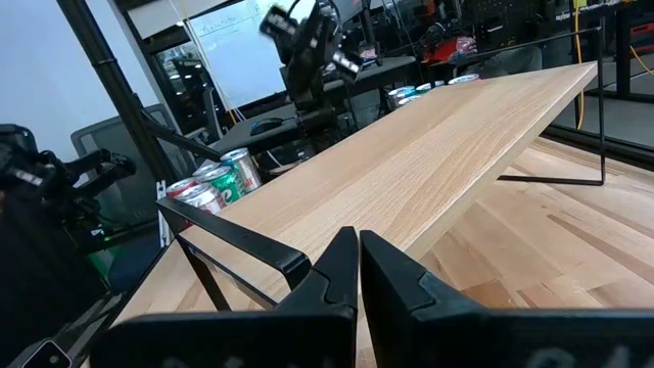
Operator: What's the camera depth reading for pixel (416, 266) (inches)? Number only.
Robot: 3.0
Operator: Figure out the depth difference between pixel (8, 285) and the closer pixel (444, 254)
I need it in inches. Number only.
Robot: 58.6
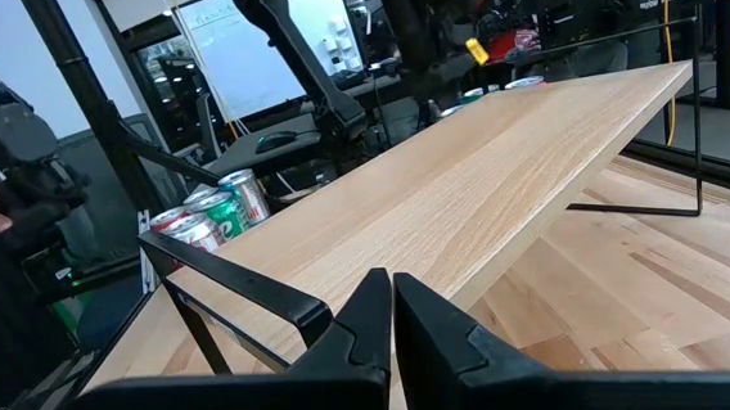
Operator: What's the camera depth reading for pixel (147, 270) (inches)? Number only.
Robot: 26.9
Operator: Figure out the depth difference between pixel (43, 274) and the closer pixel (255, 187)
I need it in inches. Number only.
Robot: 6.0
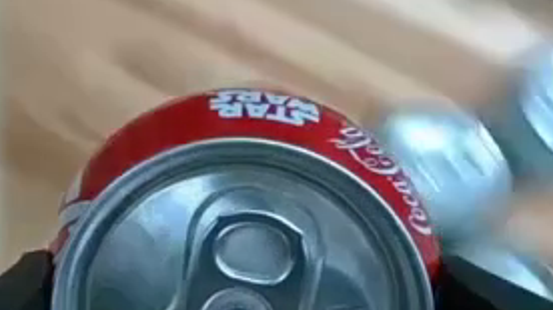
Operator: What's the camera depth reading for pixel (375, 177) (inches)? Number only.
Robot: 3.5
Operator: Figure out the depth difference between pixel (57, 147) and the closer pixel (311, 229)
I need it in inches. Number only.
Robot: 12.5
